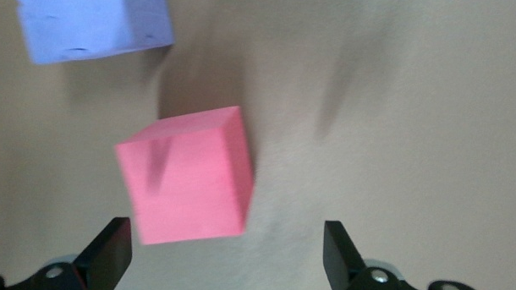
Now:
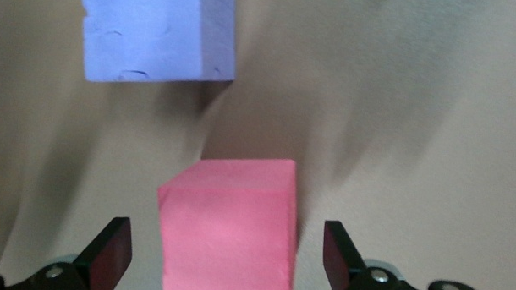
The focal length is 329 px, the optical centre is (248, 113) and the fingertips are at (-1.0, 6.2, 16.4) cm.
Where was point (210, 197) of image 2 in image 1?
[164, 145]
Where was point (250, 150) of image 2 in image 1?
[200, 103]
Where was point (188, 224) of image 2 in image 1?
[148, 171]
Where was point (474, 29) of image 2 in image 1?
out of view
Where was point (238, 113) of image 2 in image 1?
[183, 72]
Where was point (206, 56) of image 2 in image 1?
[135, 25]
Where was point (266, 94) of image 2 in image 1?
[204, 51]
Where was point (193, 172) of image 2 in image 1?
[149, 129]
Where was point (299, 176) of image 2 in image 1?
[245, 119]
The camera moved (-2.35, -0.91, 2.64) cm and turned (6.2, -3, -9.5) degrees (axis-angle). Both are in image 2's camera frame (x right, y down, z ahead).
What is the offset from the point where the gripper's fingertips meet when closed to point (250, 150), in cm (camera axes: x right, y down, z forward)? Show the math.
In image 1: (200, 103)
Lens distortion: small
With the camera's turn undone = (200, 103) rotated by (-6.2, 3, 9.5) degrees = (217, 132)
Disparity in x = 217 − 250 = -33 px
Pixels from centre = 217 − 248 = -31 px
Depth = (focal length × move right − pixels from centre × move ahead) / disparity = (329 × (-2.35) − (-31) × 2.64) / (-33) = (-773.15 − (-81.84)) / (-33) = -691.31 / (-33) = 20.9 cm
Right of the camera = (x − centre x) × depth / focal length = (250 − 248) × 20.9 / 329 = 0.1 cm
Down from the camera = (y − centre y) × depth / focal length = (150 − 113) × 20.9 / 329 = 2.4 cm
Offset = (right, down, depth) − fingertips = (0.1, 2.4, 20.9) − (-1.0, 6.2, 16.4) = (1.1, -3.8, 4.5) cm
Between the fingers? no
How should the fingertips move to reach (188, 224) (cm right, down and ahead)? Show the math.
In image 1: (148, 171)
Lens distortion: small
With the camera's turn undone = (148, 171) rotated by (-6.2, 3, 9.5) degrees = (153, 191)
Disparity in x = 153 − 188 = -35 px
Pixels from centre = 153 − 248 = -95 px
Depth = (focal length × move right − pixels from centre × move ahead) / disparity = (329 × (-2.35) − (-95) × 2.64) / (-35) = (-773.15 − (-250.8)) / (-35) = -522.35 / (-35) = 14.9 cm
Right of the camera = (x − centre x) × depth / focal length = (188 − 248) × 14.9 / 329 = -2.7 cm
Down from the camera = (y − centre y) × depth / focal length = (224 − 113) × 14.9 / 329 = 5.0 cm
Offset = (right, down, depth) − fingertips = (-2.7, 5.0, 14.9) − (-1.0, 6.2, 16.4) = (-1.7, -1.2, -1.5) cm
Between the fingers? maybe
